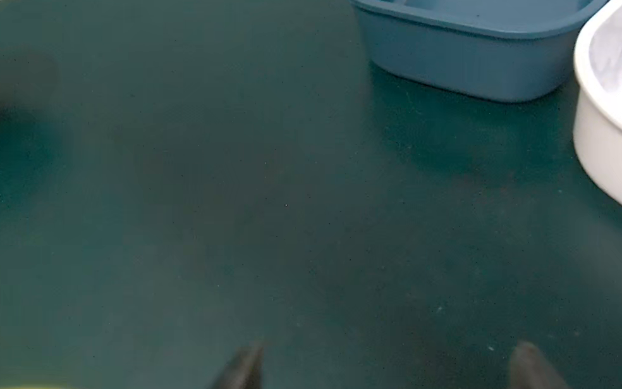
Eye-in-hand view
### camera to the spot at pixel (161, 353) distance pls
Approximately 22.9 centimeters.

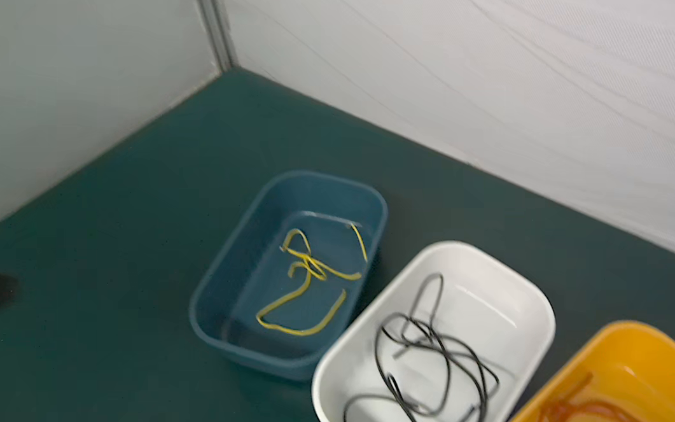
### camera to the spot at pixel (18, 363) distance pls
Approximately 52.0 centimeters.

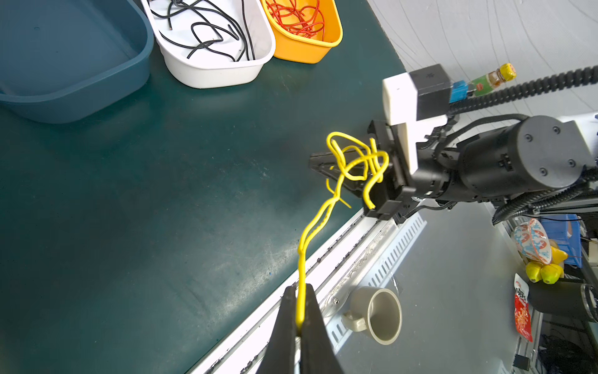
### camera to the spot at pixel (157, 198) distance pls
Approximately 26.2 centimeters.

